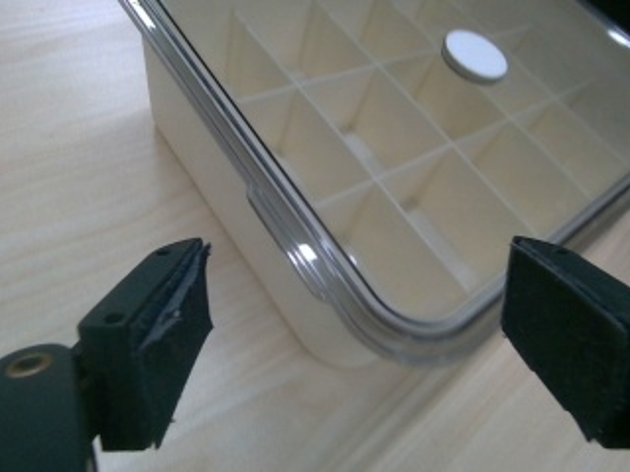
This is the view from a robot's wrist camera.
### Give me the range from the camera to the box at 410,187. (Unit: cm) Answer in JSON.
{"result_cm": 23.5}

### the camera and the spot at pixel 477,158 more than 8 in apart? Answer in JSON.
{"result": true}

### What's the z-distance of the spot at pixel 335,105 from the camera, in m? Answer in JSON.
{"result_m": 0.243}

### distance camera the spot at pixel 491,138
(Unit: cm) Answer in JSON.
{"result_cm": 25.2}

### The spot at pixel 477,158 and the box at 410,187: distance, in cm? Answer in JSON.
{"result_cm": 6.0}

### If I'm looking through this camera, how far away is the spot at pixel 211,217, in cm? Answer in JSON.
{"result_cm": 21.3}

